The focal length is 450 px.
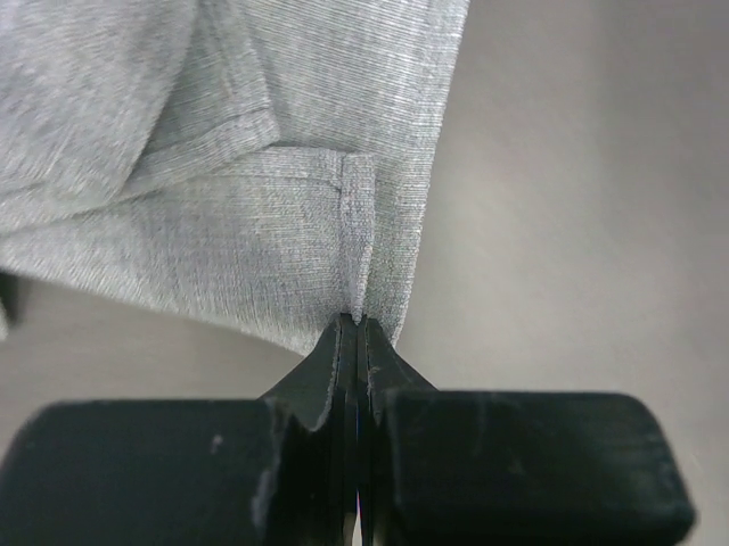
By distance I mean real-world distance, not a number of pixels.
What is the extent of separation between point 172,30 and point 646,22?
0.153 metres

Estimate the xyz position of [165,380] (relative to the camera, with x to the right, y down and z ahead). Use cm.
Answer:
(-7.3, 3.8, 16.2)

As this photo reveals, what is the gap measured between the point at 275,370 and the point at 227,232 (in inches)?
2.15

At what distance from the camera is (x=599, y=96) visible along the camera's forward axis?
0.154 meters

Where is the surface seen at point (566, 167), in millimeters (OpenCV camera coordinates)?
(72, -39, 159)

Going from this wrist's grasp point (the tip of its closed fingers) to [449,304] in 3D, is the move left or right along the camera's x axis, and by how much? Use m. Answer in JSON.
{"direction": "right", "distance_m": 0.035}

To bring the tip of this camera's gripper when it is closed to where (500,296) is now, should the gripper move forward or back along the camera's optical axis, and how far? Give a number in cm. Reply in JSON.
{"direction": "forward", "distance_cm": 2.0}

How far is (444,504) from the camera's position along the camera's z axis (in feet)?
0.098

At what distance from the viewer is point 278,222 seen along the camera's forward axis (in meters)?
0.146

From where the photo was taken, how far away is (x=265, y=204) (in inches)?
5.71

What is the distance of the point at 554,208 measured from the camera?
163 millimetres

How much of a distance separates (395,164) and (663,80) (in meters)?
0.099

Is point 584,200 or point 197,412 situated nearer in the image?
point 197,412

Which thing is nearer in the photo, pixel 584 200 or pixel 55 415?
pixel 55 415

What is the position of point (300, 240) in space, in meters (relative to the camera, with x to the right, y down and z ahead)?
(-0.022, -0.012, 0.148)

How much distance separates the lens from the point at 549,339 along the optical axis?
0.580ft

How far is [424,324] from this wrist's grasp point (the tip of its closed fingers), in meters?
0.032

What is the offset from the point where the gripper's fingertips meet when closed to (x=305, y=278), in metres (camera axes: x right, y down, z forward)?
(-0.017, -0.017, 0.002)

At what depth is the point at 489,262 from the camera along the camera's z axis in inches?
6.50

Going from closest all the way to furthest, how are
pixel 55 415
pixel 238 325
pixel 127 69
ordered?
pixel 55 415
pixel 127 69
pixel 238 325

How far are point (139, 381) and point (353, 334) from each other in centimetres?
8.8

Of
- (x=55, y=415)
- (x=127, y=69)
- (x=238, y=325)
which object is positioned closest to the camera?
(x=55, y=415)

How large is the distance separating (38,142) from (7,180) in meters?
0.014

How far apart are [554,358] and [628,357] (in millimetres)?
33

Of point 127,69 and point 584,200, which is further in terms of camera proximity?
point 584,200

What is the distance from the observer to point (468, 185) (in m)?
0.157

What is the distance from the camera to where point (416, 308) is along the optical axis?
0.167 meters
